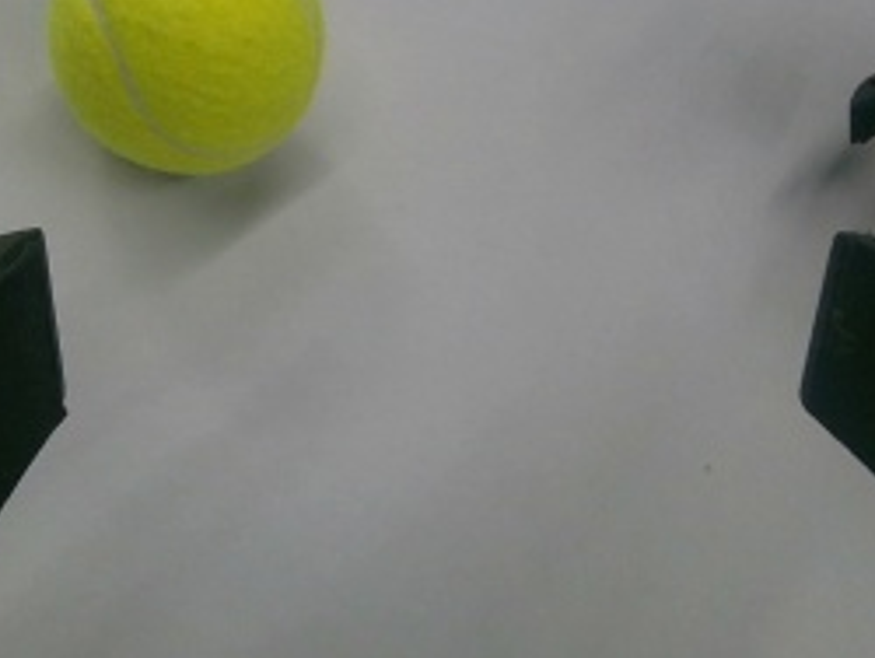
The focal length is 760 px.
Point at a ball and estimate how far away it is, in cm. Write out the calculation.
Pixel: (187, 33)
Endpoints: (50, 35), (323, 35)
Size in pixels = 323 - 50 = 273 px
Real size: about 6.3 cm
Depth = focal length * real size / size in pixels = 760 * 6.3 / 273 = 17.5 cm
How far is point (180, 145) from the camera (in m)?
0.176
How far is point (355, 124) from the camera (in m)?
0.236
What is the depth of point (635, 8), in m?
0.303
